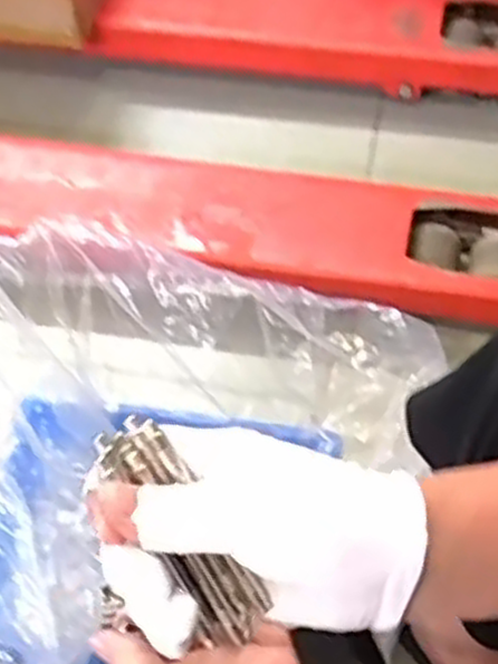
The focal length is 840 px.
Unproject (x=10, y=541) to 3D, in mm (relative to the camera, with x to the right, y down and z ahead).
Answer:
(-172, 152, 592)

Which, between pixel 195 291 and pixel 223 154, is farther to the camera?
pixel 223 154

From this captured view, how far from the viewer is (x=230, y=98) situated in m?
1.31

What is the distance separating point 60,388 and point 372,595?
1.714ft

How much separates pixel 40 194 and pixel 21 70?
1.151 ft

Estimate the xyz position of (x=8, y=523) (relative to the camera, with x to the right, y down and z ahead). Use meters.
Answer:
(-0.174, 0.140, 0.597)

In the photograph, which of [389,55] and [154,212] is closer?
[154,212]

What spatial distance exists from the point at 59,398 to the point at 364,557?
1.736 feet

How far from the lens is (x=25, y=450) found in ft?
2.17

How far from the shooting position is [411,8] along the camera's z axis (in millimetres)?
1230

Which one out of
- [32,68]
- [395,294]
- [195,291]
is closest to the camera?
[195,291]

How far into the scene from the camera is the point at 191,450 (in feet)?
1.06

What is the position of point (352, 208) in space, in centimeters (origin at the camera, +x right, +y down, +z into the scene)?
(12.7, -14.3, 107.2)

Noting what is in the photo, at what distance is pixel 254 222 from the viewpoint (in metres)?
1.06

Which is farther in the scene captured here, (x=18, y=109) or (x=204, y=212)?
(x=18, y=109)

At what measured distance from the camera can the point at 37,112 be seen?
1358 millimetres

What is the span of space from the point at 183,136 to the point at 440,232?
0.43 meters

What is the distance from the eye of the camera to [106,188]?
1097 millimetres

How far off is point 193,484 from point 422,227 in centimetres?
78.8

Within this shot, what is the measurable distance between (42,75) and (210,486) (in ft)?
3.82

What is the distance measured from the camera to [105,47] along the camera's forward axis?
1294 millimetres

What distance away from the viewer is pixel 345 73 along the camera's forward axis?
4.118 ft

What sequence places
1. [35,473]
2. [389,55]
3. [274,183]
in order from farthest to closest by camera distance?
[389,55] → [274,183] → [35,473]
